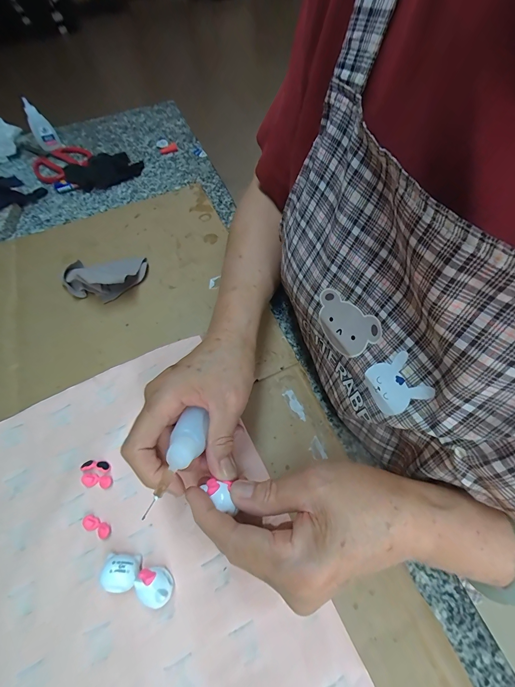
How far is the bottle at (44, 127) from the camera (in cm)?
49.9
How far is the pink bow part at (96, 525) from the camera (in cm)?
23.2
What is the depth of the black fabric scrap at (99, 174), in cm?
46.7
